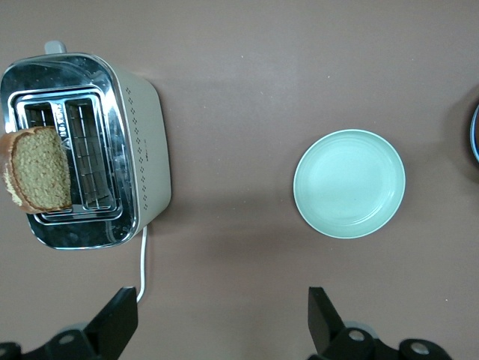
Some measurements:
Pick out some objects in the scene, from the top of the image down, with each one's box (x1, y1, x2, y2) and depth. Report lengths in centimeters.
1. silver white toaster: [0, 43, 171, 249]; 35.4 cm
2. bread slice: [0, 127, 72, 214]; 34.8 cm
3. mint green plate: [293, 129, 406, 238]; 53.5 cm

